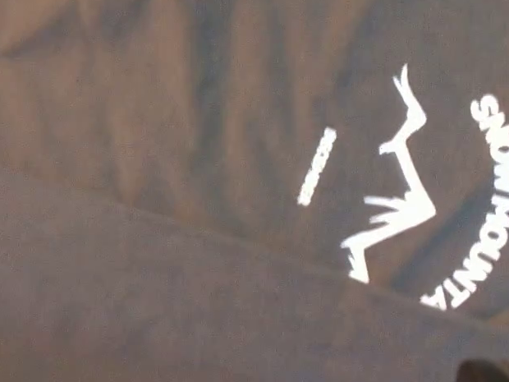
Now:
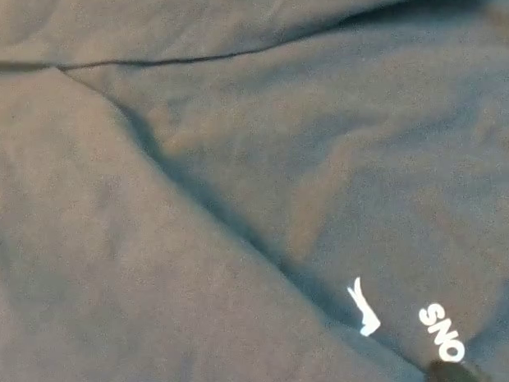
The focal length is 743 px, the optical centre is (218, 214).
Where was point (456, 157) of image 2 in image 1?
out of view
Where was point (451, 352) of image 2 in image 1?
[503, 150]
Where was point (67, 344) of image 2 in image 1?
[82, 131]
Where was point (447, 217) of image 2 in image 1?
out of view
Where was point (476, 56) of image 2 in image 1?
out of view
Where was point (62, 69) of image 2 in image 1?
out of view
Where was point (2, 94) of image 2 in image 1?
out of view
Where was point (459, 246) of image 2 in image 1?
out of view
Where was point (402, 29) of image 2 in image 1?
out of view
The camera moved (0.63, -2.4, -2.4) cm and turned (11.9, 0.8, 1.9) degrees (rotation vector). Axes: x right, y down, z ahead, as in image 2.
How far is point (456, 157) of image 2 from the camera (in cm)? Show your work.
Match in image 1: out of view, so can't triangulate
Depth by eye ≈ 29.9 cm
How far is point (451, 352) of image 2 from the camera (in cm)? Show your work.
Match in image 1: (503, 150)
Lens distortion: small
Corrected for the turn = (503, 150) rotated by (-11.9, -0.8, -1.9) degrees = (492, 296)
Parallax in y = 296 − 352 = -56 px
Pixels from centre = 296 − 214 = 82 px
Depth = (focal length × move down − pixels from centre × move ahead) ÷ parallax = (743 × (-2.4) − 82 × (-2.4)) ÷ (-56) = (-1783.2 − (-196.8)) ÷ (-56) = -1586.4 ÷ (-56) = 28.3 cm
